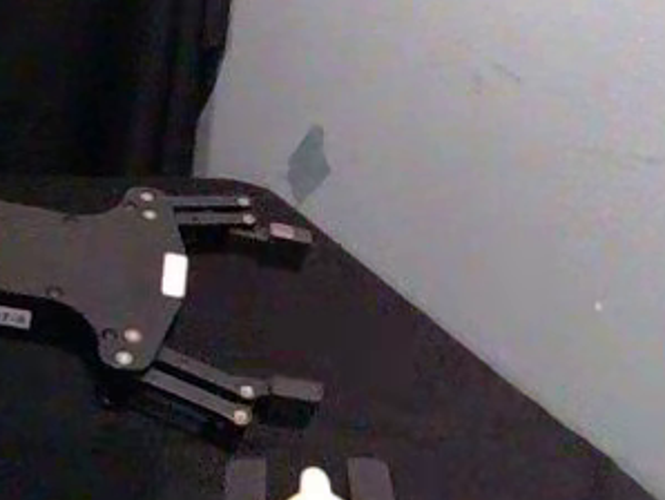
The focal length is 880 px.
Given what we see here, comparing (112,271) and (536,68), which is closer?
(112,271)

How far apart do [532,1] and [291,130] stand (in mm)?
308

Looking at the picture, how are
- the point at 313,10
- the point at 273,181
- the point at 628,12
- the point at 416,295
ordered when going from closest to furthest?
the point at 628,12 < the point at 416,295 < the point at 313,10 < the point at 273,181

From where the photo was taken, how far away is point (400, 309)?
64.8 centimetres

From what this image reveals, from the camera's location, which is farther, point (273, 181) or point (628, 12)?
point (273, 181)

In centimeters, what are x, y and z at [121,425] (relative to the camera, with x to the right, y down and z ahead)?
(-10.9, 9.0, 45.1)

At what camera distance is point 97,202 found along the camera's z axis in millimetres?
738

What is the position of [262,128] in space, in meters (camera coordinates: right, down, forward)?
(-0.070, -0.120, 0.858)

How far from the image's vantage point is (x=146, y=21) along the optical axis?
0.877 m

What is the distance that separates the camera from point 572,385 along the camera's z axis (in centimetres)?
54.2

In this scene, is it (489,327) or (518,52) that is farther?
(489,327)

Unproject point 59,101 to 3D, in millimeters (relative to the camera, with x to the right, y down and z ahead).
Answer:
(-288, -156, 899)

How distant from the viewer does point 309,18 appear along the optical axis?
0.774m

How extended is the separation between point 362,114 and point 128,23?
322mm

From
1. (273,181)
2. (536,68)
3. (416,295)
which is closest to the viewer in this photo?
(536,68)

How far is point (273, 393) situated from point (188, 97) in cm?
68.2

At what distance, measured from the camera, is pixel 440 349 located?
600 millimetres

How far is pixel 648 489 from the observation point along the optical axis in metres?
0.502

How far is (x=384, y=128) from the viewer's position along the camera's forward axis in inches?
27.04

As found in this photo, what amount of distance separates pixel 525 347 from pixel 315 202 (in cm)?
26.8

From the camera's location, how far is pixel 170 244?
32.2 cm

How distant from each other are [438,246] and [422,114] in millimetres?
97

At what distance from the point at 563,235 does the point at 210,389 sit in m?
0.313
